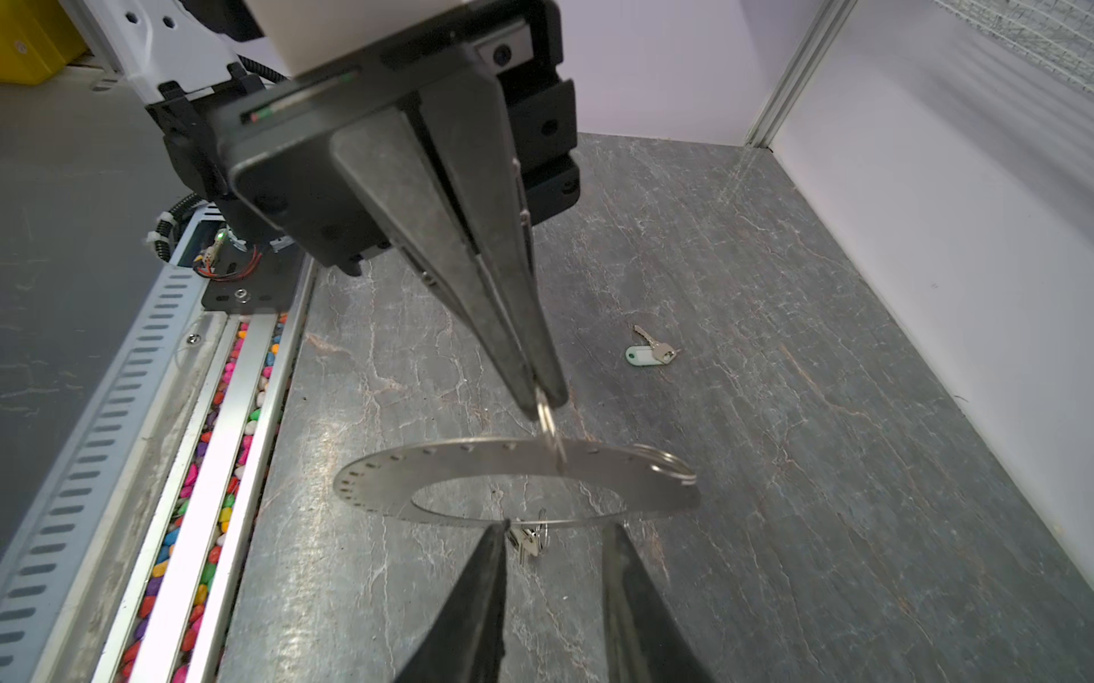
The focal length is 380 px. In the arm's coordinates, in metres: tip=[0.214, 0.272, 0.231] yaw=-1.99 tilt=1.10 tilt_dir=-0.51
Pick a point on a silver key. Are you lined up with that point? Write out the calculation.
Silver key: pixel (662, 352)
Going straight down, the gripper lands at: (497, 599)
Error right in the picture ≈ 0.161 m
Error up in the picture ≈ 0.208 m
Picture right, in the arm's axes = (cos(yaw), sin(yaw)) = (cos(-1.99), sin(-1.99)) = (-0.407, -0.913)
Picture up, in the arm's axes = (-sin(yaw), cos(yaw)) = (0.913, -0.407)
Move = error right × picture right + error up × picture up = 0.161 × (-0.407, -0.913) + 0.208 × (0.913, -0.407) = (0.124, -0.232) m
New position = tip + move = (0.214, 0.272) + (0.124, -0.232) = (0.338, 0.040) m
Distance to move = √(0.124² + (-0.232)²) = 0.263 m
Lined up (within 0.02 m)? 0.263 ≥ 0.02, so no
